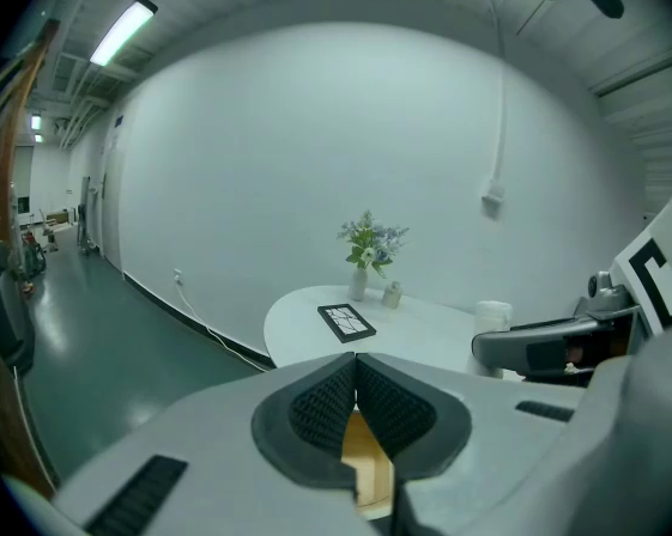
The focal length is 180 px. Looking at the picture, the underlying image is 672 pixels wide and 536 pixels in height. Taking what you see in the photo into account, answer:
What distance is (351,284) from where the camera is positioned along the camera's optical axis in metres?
0.664

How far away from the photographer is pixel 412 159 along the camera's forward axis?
0.675 meters

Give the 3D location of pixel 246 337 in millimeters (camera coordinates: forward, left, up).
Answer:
(1089, 591, -456)

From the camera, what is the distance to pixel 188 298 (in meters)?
1.133

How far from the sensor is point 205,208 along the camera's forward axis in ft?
3.077

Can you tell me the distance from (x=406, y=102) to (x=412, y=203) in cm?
49.4

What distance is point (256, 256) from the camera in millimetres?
928

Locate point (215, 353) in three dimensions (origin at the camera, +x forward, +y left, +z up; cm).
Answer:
(107.9, 84.7, -59.1)

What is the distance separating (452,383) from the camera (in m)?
0.061

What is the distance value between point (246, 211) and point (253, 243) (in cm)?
17.4

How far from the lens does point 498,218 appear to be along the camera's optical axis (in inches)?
25.30

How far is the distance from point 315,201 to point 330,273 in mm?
344

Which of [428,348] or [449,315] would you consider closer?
[428,348]

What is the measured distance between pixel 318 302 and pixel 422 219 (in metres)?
0.561

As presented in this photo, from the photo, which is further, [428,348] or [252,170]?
[252,170]

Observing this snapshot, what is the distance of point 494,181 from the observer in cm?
58.2

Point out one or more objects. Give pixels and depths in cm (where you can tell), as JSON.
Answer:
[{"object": "drawer", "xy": [367, 471]}, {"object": "small jar", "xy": [393, 296], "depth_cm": 65.3}]

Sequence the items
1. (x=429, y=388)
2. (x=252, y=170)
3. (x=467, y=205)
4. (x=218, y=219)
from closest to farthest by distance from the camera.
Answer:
(x=429, y=388) < (x=467, y=205) < (x=252, y=170) < (x=218, y=219)
